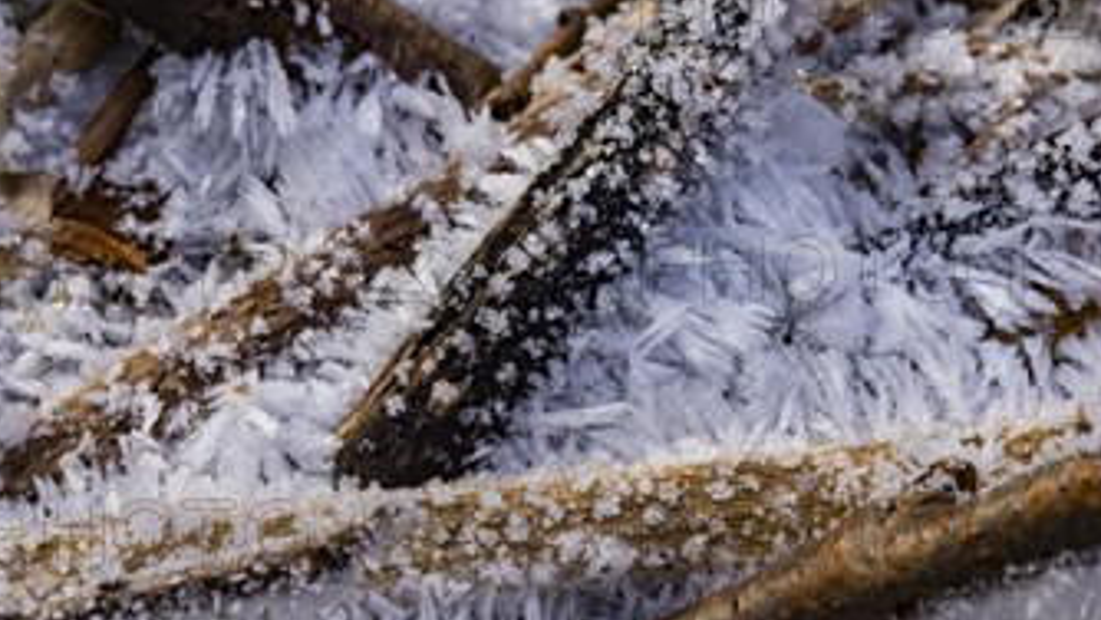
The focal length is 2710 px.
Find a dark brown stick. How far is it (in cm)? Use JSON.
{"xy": [281, 291], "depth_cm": 31.4}
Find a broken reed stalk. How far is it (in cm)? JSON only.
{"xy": [558, 516], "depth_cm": 29.4}
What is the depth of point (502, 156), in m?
0.318
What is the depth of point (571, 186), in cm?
30.6
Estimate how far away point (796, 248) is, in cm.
31.6
